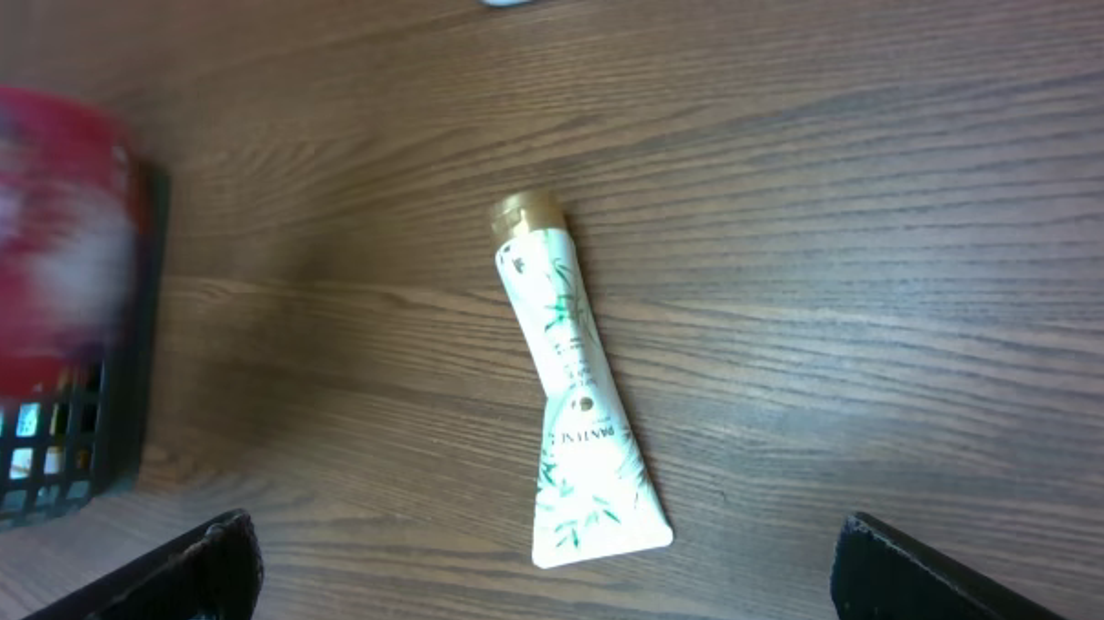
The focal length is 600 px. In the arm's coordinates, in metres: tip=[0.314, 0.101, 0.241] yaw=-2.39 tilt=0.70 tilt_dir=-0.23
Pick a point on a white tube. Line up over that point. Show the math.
White tube: pixel (598, 509)
Spot straight below the gripper: (741, 449)
Error right in the image ≈ -0.070 m
Error up in the image ≈ -0.031 m
Image right, in the arm's axes = (cos(yaw), sin(yaw)) = (cos(-2.39), sin(-2.39)) = (-0.731, -0.683)
Image up, in the arm's axes = (-sin(yaw), cos(yaw)) = (0.683, -0.731)
Move = error right × image right + error up × image up = -0.070 × (-0.731, -0.683) + (-0.031) × (0.683, -0.731) = (0.030, 0.070) m
Target = tip + move = (0.314, 0.101) + (0.030, 0.070) = (0.344, 0.171) m
Length of the move = √(0.030² + 0.070²) = 0.076 m
Lined up before moving (within 0.02 m)? 0.076 ≥ 0.02, so no
